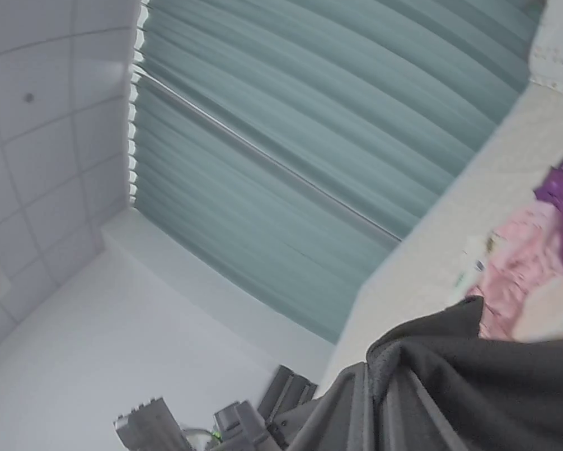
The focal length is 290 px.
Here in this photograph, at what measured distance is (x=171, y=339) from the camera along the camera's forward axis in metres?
2.811

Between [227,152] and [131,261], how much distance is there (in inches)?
70.28

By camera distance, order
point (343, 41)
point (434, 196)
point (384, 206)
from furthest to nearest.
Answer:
1. point (384, 206)
2. point (434, 196)
3. point (343, 41)

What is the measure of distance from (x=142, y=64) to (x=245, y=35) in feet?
3.580

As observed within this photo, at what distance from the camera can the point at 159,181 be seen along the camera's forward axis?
112.60 inches

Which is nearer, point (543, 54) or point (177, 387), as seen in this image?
point (543, 54)

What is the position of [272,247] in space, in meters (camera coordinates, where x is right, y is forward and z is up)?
(-0.079, 2.570, -0.194)

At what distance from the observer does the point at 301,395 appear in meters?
2.572

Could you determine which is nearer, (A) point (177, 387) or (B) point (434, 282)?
(B) point (434, 282)

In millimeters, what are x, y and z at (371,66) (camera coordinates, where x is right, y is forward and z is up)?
(447, 1379, 864)

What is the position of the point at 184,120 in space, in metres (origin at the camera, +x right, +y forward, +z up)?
(-0.796, 2.272, 0.811)

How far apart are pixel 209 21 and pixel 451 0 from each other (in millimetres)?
1494

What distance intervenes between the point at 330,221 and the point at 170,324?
1.973 metres

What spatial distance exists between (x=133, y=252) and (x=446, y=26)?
337.2 centimetres

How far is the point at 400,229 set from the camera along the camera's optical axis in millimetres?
1839

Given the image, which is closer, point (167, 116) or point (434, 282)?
point (434, 282)

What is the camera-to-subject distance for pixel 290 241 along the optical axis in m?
2.415

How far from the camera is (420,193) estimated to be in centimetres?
162.8

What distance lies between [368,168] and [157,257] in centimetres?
246.3

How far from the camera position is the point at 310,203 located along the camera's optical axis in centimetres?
209.1

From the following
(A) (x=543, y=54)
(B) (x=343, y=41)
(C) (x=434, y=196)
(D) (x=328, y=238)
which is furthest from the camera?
(D) (x=328, y=238)

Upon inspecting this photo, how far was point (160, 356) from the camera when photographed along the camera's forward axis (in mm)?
2707

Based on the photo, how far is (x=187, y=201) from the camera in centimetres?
279.5
